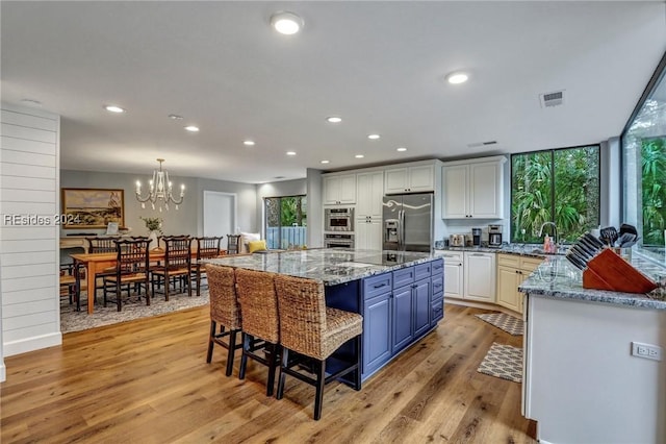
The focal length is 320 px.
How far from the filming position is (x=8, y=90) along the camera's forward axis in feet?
8.83

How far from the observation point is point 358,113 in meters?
3.21

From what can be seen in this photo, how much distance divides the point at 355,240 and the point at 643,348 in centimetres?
468

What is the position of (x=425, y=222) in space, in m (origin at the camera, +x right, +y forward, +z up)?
(1.48, 5.21, -0.01)

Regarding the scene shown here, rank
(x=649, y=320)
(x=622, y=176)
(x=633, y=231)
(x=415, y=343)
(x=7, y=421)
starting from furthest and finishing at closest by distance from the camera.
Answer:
(x=622, y=176) → (x=415, y=343) → (x=633, y=231) → (x=7, y=421) → (x=649, y=320)

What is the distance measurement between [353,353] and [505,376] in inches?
51.6

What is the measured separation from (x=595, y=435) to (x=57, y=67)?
161 inches

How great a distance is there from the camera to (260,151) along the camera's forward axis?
509cm

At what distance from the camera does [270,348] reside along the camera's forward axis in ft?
9.30

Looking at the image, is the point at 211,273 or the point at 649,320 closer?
the point at 649,320

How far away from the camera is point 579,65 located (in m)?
2.18

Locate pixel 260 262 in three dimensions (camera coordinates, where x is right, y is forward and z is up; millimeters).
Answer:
(-697, 3119, -386)

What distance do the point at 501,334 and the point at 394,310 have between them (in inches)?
66.0

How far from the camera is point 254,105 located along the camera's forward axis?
9.94ft

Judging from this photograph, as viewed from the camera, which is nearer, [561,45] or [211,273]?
[561,45]

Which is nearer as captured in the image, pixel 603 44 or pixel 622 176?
pixel 603 44

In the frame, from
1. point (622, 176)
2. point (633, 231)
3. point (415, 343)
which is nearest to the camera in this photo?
point (633, 231)

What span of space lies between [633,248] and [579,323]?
2.32m

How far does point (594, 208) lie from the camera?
15.1 feet

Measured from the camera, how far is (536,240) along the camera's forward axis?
5070mm

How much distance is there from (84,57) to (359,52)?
1814 mm

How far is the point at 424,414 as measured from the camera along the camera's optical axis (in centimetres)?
219

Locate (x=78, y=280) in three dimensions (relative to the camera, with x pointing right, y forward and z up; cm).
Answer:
(-359, 457, -83)
